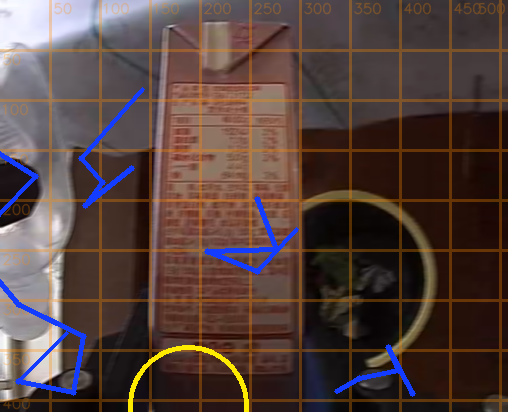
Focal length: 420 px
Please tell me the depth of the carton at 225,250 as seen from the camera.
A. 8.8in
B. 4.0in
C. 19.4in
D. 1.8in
B

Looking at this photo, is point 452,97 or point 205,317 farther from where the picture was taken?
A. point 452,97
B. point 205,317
A

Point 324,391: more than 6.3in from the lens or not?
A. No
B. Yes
A

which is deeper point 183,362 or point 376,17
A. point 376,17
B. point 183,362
A

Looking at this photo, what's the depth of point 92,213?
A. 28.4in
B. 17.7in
A

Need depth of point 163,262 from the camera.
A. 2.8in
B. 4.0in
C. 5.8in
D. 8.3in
B

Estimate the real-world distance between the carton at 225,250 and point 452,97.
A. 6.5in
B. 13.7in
A

